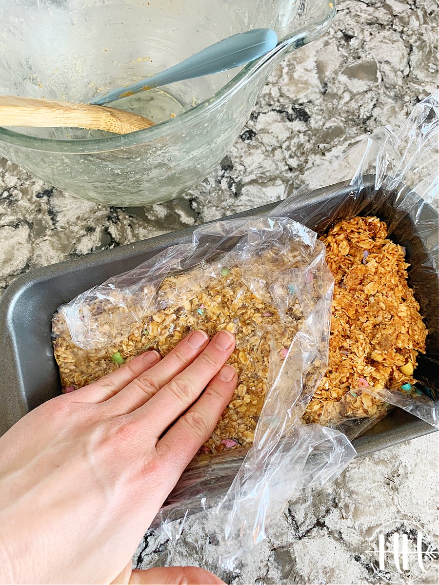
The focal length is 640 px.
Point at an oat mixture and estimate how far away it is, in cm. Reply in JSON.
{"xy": [272, 328], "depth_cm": 40.0}
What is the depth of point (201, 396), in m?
0.39
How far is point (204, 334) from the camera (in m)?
0.40
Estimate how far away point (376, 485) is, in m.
0.42
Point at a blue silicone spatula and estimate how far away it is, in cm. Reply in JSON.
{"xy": [202, 62], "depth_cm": 35.1}
